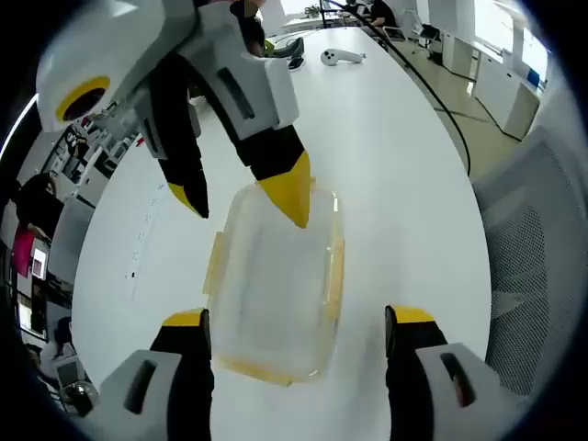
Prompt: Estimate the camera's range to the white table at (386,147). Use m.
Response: approx. 0.27 metres

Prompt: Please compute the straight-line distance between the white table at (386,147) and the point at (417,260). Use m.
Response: approx. 0.18 metres

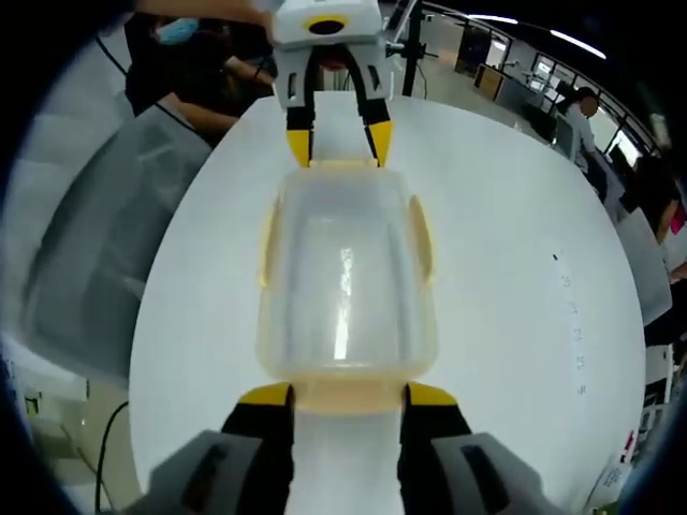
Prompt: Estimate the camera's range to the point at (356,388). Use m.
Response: approx. 0.11 metres

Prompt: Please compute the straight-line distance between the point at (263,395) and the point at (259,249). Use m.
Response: approx. 0.18 metres

